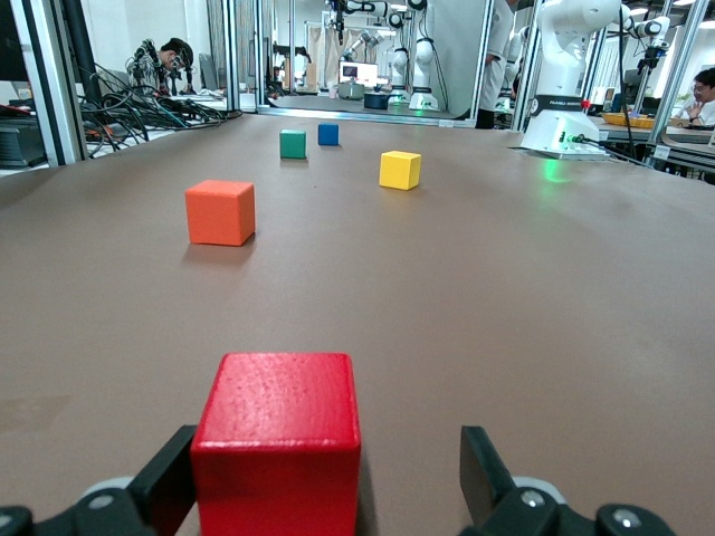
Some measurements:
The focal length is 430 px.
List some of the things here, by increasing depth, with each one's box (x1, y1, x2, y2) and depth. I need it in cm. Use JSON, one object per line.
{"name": "red cube", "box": [191, 354, 361, 536], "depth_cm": 12.7}
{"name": "orange cube", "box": [185, 180, 256, 246], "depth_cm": 38.5}
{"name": "yellow cube", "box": [380, 151, 421, 190], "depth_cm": 65.1}
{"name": "green cube", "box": [280, 130, 306, 160], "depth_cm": 84.8}
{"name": "blue cube", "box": [318, 123, 340, 146], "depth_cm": 106.2}

